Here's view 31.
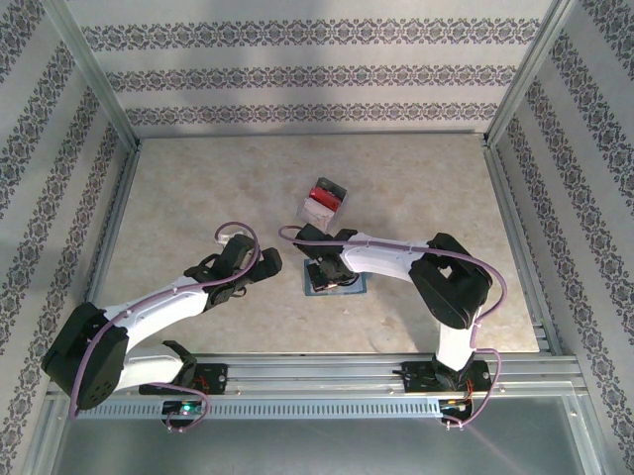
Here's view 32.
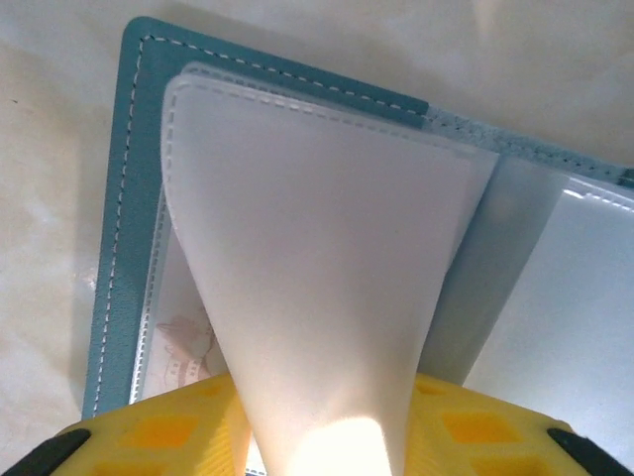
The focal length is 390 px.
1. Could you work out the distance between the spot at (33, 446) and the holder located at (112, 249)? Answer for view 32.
0.065 meters
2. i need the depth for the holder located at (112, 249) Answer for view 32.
0.089 meters
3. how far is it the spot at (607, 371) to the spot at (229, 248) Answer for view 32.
0.094 meters
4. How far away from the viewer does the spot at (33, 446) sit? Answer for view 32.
0.106 meters
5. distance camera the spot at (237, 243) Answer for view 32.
0.071 meters
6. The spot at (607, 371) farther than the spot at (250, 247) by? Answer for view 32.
0.022 meters
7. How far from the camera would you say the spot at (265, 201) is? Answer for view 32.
0.071 meters
